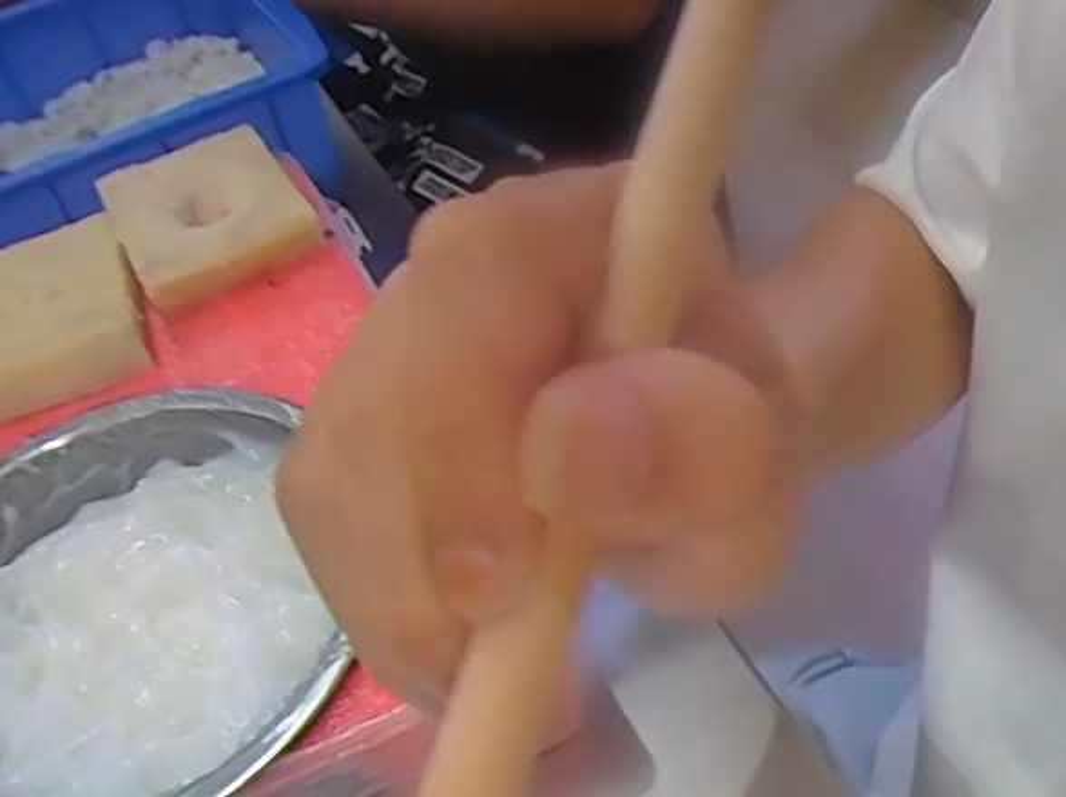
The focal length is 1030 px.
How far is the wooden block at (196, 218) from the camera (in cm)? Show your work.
Opposite edges: (124, 251), (290, 179)
Physical size ≈ 7.8 cm
Size in the image = √((290 − 124)² + (251 − 179)²) = 181 px
Distance = focal length × physical size / size in the image = 1030 × 7.8 / 181 = 44.4 cm
